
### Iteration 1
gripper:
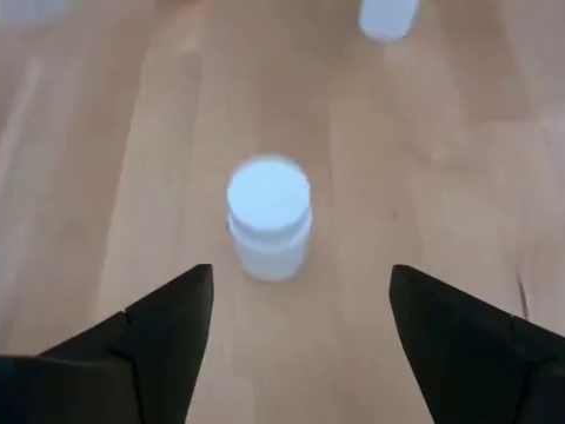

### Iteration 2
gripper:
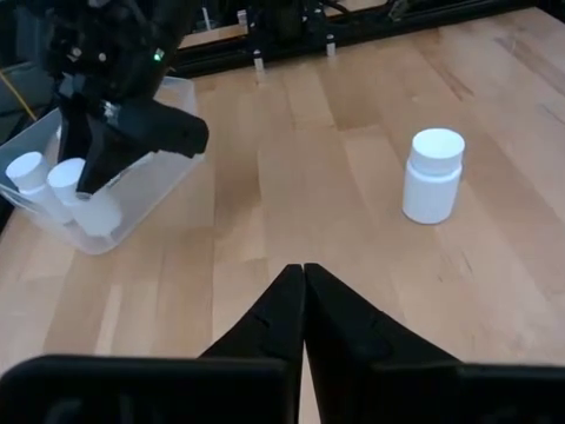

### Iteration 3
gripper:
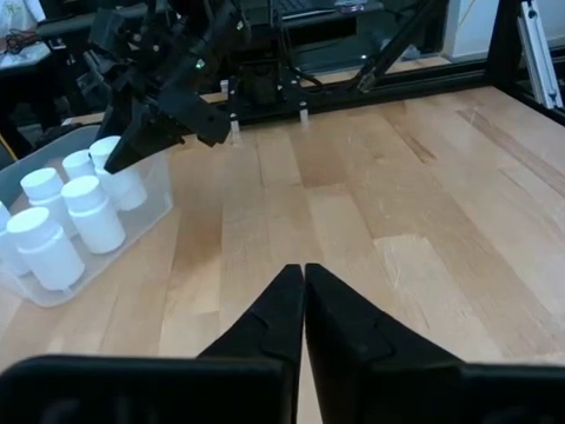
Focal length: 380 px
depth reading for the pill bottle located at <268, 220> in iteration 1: 182 mm
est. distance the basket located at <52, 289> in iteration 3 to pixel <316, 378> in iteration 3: 314 mm
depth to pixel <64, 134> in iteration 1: 271 mm
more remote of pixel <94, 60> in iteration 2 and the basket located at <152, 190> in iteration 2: the basket located at <152, 190> in iteration 2
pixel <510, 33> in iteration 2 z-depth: 517 mm
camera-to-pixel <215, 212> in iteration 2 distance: 366 mm
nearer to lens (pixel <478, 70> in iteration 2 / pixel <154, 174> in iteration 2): pixel <154, 174> in iteration 2
